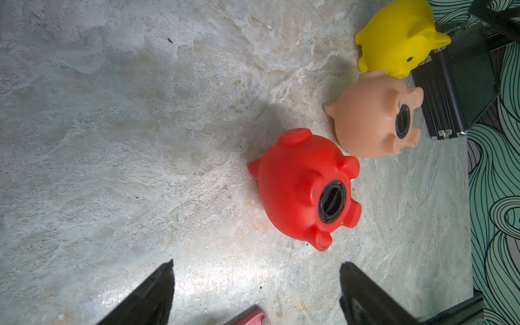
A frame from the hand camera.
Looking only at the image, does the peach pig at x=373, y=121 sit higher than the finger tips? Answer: yes
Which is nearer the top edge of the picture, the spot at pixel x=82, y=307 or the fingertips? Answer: the fingertips
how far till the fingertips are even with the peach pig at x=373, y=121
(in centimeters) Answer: 17.6 cm
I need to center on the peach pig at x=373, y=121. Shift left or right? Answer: right
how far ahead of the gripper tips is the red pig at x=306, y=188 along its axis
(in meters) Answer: 0.073 m
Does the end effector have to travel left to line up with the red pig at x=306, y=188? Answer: no
